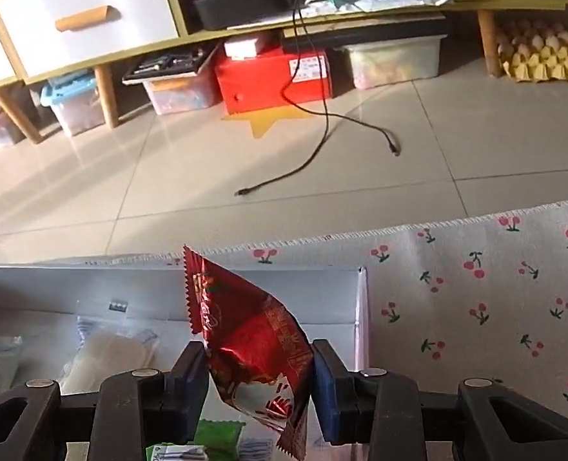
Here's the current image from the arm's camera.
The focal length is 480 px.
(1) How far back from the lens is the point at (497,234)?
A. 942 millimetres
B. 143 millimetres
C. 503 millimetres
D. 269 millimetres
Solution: D
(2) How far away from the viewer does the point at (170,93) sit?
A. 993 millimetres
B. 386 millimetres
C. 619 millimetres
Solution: A
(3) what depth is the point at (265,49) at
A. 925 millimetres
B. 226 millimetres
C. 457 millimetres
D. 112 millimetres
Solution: A
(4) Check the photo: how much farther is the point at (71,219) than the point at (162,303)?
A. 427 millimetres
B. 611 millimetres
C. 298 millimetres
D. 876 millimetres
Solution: B
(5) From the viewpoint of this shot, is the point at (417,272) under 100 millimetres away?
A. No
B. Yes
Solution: A
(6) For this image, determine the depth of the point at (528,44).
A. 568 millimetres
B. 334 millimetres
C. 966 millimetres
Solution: C
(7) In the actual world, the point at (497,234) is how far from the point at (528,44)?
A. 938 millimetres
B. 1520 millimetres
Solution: A
